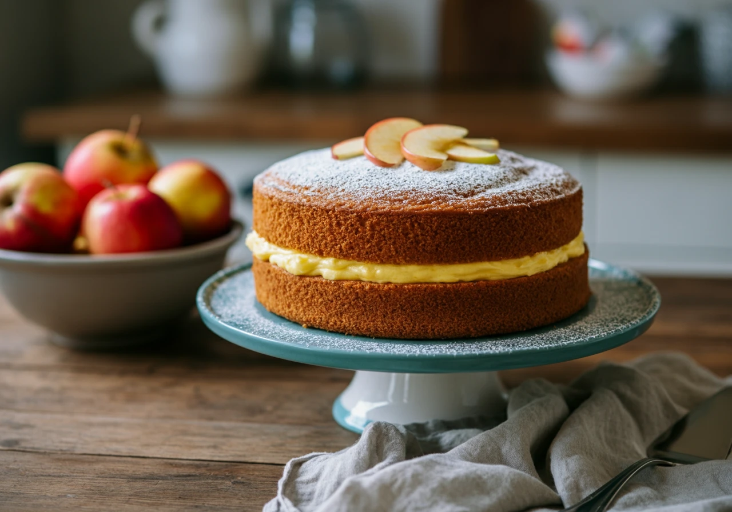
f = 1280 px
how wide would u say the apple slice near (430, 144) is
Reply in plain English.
The apple slice near (430, 144): about 0.028 meters.
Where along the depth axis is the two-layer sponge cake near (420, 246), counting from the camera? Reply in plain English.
Depth: 0.771 meters.
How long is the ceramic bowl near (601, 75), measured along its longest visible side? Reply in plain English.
Roughly 0.144 meters.
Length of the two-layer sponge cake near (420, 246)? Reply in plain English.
Probably 0.209 meters.
